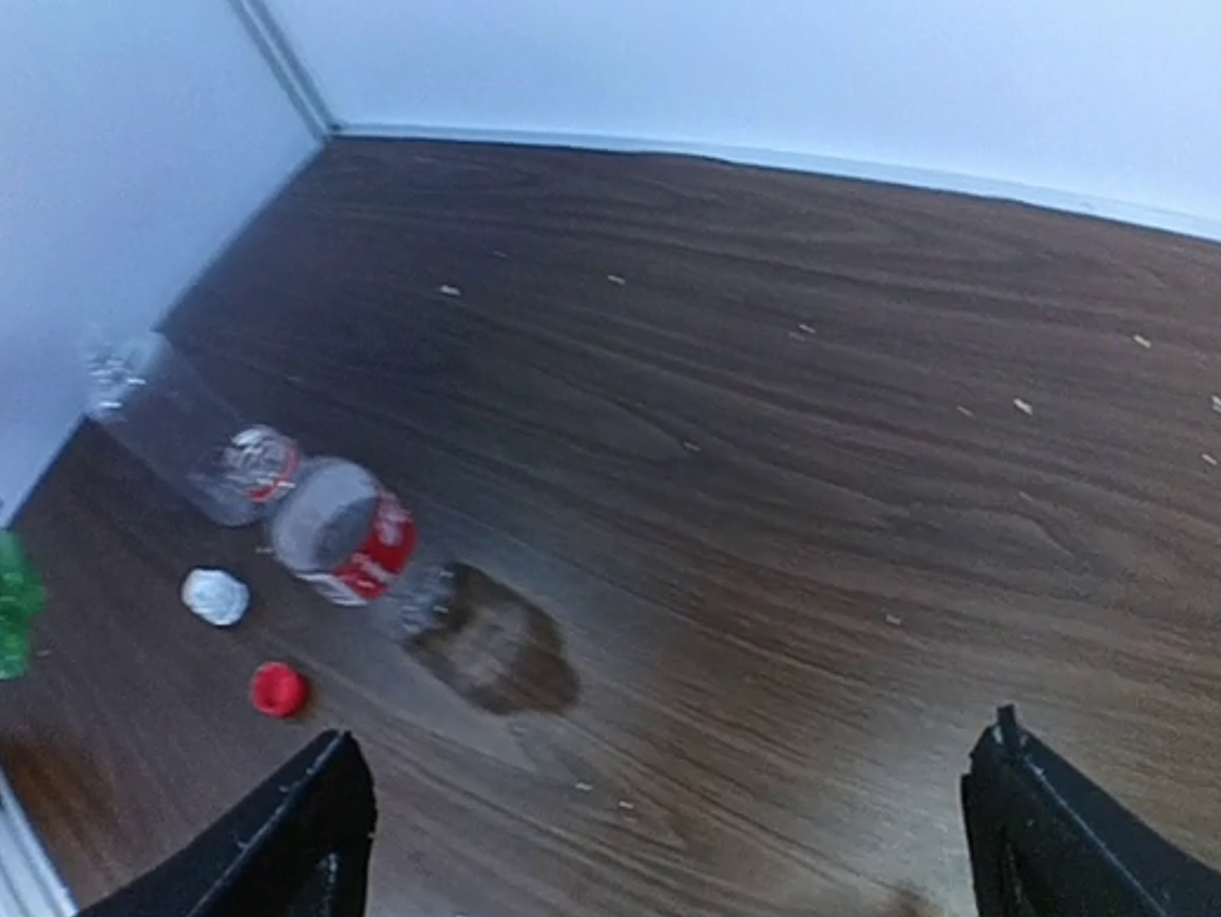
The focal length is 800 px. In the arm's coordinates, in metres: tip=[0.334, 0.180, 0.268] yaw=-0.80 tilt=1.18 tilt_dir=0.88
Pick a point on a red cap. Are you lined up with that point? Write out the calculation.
Red cap: pixel (281, 689)
Spot straight below the gripper: (842, 897)
Gap right in the picture ≈ -0.301 m
Gap up in the picture ≈ 0.112 m
Picture right, in the arm's axes = (cos(yaw), sin(yaw)) = (cos(-0.80), sin(-0.80)) = (0.697, -0.717)
Picture up, in the arm's axes = (-sin(yaw), cos(yaw)) = (0.717, 0.697)
Move = gap right * picture right + gap up * picture up = -0.301 * (0.697, -0.717) + 0.112 * (0.717, 0.697) = (-0.129, 0.294) m
Goal = tip + move = (0.334, 0.180) + (-0.129, 0.294) = (0.205, 0.474) m
Length of the move = sqrt((-0.129)^2 + 0.294^2) = 0.321 m
Lined up (within 0.02 m)? 0.321 >= 0.02, so no
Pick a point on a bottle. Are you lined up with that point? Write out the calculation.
Bottle: pixel (152, 397)
Spot straight below the gripper: (842, 897)
Gap right in the picture ≈ -0.353 m
Gap up in the picture ≈ 0.245 m
Picture right, in the arm's axes = (cos(yaw), sin(yaw)) = (cos(-0.80), sin(-0.80)) = (0.697, -0.717)
Picture up, in the arm's axes = (-sin(yaw), cos(yaw)) = (0.717, 0.697)
Move = gap right * picture right + gap up * picture up = -0.353 * (0.697, -0.717) + 0.245 * (0.717, 0.697) = (-0.070, 0.424) m
Goal = tip + move = (0.334, 0.180) + (-0.070, 0.424) = (0.264, 0.604) m
Length of the move = sqrt((-0.070)^2 + 0.424^2) = 0.430 m
Lined up (within 0.02 m)? 0.430 >= 0.02, so no
